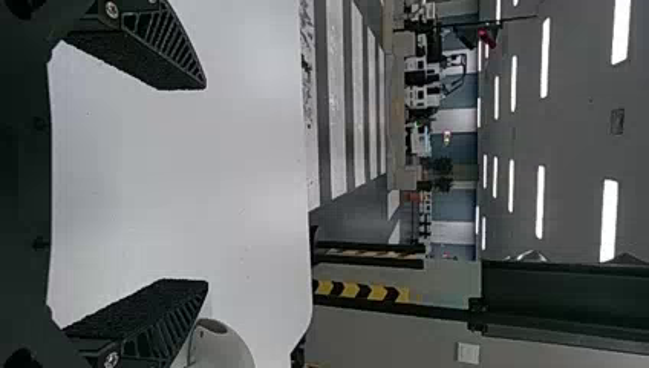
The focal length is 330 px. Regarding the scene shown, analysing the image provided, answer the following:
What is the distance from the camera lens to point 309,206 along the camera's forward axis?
2.683m

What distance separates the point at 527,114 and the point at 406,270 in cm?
555.1

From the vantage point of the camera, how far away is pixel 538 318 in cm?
125.7

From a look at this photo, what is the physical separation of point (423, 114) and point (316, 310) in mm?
8553

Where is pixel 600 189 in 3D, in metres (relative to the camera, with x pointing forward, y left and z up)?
(3.619, -2.978, -0.075)

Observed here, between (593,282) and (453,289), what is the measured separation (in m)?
1.059

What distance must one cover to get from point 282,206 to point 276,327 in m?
0.187

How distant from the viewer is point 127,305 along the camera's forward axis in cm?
15.5

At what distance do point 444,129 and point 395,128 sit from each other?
709.1 cm

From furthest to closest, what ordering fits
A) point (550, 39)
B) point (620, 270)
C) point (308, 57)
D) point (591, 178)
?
point (550, 39)
point (591, 178)
point (308, 57)
point (620, 270)

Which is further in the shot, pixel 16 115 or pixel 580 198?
pixel 580 198

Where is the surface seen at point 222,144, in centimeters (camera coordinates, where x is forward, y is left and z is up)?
(38.5, 12.4, 4.4)

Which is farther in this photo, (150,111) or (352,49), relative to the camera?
(352,49)

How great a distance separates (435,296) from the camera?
2.180 meters

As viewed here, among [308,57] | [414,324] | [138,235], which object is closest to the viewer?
[138,235]

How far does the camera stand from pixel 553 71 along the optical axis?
202.96 inches

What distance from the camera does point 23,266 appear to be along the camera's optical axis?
3.84 inches

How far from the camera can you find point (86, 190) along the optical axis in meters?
0.235

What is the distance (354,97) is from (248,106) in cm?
371.2

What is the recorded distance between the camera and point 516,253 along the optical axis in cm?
718.7

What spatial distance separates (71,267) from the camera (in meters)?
0.225

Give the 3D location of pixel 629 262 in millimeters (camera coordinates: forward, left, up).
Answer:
(1422, -1294, -347)

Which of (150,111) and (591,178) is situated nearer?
(150,111)
